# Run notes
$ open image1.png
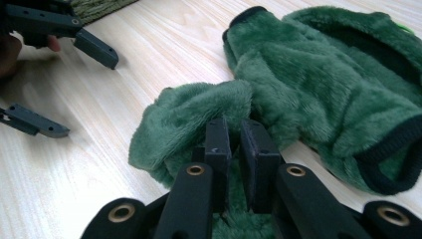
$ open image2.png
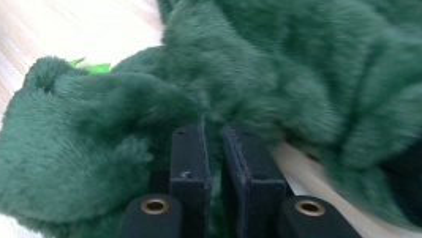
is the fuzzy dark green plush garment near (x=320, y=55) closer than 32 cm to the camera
yep
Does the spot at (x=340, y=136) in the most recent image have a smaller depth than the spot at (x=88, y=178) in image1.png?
yep
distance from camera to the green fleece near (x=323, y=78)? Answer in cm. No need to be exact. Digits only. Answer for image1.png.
15
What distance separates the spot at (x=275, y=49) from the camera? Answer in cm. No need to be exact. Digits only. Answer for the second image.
14
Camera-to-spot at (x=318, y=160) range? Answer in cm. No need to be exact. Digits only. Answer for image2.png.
15
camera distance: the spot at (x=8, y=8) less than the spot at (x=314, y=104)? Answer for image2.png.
nope
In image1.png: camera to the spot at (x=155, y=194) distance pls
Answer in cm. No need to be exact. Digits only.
16
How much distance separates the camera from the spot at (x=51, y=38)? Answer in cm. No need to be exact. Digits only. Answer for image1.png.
21
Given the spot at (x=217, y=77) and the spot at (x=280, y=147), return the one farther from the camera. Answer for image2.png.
spot at (x=280, y=147)
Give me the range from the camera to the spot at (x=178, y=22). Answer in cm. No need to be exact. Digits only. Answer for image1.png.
26
